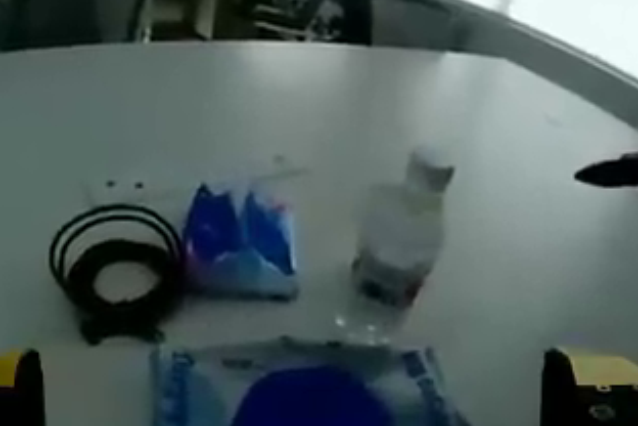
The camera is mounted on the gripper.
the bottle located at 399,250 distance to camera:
29 cm
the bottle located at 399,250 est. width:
6 cm
